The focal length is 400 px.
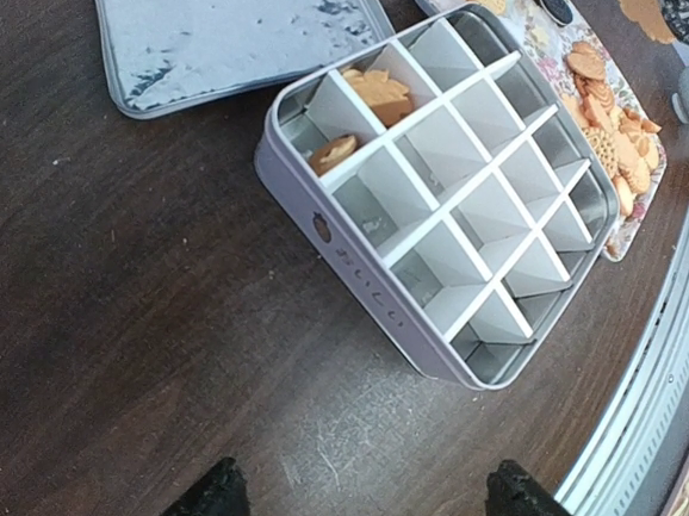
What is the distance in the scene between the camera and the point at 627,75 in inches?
14.89

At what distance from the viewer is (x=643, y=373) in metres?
0.312

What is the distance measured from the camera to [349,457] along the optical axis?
21.1cm

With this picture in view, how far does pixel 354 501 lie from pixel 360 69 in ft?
0.818

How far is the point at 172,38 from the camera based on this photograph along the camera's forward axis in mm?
207

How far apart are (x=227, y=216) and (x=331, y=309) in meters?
0.076

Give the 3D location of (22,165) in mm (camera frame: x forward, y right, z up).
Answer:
(172, -181, 54)

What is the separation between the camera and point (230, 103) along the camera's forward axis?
21.7cm

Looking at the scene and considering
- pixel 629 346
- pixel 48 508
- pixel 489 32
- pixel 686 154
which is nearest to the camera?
pixel 48 508

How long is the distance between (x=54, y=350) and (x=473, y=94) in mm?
279

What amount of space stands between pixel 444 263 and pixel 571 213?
0.095m

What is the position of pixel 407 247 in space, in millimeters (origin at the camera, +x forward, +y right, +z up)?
(181, 28, 5)

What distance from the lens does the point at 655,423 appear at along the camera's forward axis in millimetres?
312

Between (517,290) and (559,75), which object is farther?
(559,75)

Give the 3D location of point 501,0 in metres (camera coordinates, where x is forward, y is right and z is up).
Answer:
(0.286, 0.134, 0.228)

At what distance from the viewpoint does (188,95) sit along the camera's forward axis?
0.204 metres

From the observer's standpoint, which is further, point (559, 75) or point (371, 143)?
point (559, 75)

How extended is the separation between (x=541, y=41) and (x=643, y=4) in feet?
0.440

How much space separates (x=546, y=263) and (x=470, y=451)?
0.434 feet

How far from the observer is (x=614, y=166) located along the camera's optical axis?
0.267 metres

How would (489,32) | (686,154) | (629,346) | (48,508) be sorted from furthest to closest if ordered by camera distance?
(686,154) > (629,346) > (489,32) > (48,508)

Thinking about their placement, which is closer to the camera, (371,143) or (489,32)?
(371,143)

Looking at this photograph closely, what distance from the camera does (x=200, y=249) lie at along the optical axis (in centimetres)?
20.2
